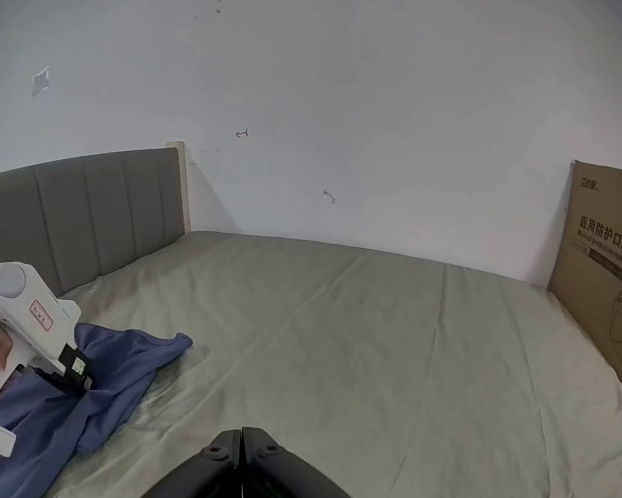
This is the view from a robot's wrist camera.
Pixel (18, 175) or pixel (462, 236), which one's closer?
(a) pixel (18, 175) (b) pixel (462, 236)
(a) pixel (18, 175)
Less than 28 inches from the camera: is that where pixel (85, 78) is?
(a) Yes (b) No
(b) No
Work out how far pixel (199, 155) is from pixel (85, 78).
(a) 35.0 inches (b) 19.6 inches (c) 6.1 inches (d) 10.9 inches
(a) 35.0 inches
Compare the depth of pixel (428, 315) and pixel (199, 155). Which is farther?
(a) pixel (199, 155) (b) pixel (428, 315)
(a) pixel (199, 155)
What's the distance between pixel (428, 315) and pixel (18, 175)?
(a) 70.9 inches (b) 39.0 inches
(b) 39.0 inches
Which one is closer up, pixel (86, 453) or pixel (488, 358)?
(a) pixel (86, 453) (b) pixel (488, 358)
(a) pixel (86, 453)
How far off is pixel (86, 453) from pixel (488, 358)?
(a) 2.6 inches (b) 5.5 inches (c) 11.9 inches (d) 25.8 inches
(d) 25.8 inches
